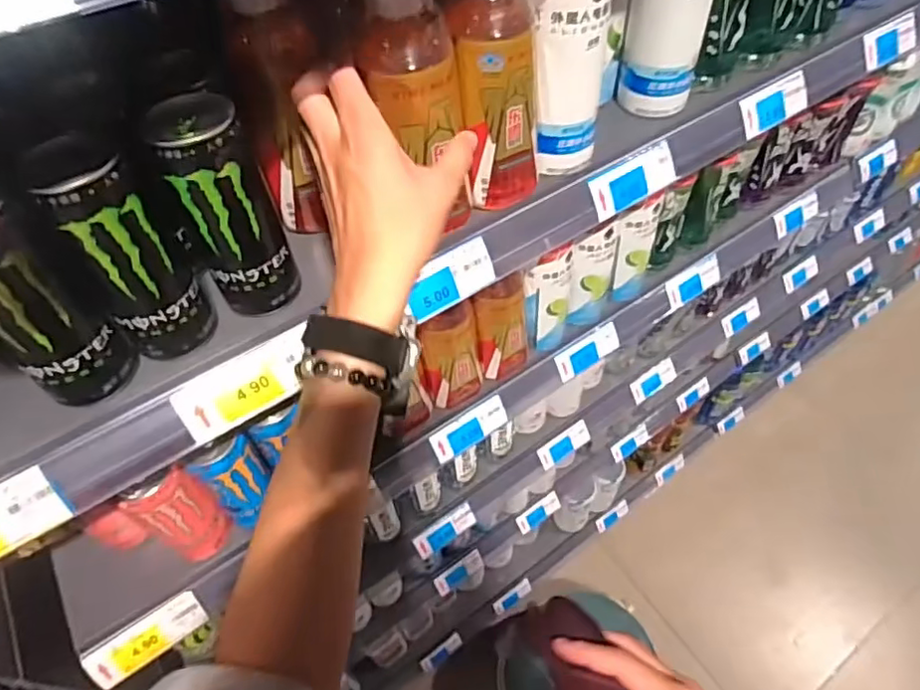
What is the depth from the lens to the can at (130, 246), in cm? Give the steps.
Edge pixels: (52, 138), (190, 352)
True size across the line of sight ≈ 15.7 cm
Size in the image = √((190 - 52)² + (352 - 138)²) = 255 px
Focal length ≈ 600 px
Distance from the camera = focal length · true size / size in the image = 600 · 15.7 / 255 = 36.9 cm
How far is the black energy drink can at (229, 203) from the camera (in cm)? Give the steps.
Edge pixels: (174, 96), (265, 315)
True size across the line of sight ≈ 15.5 cm
Size in the image = √((265 - 174)² + (315 - 96)²) = 237 px
Distance from the camera = focal length · true size / size in the image = 600 · 15.5 / 237 = 39.2 cm
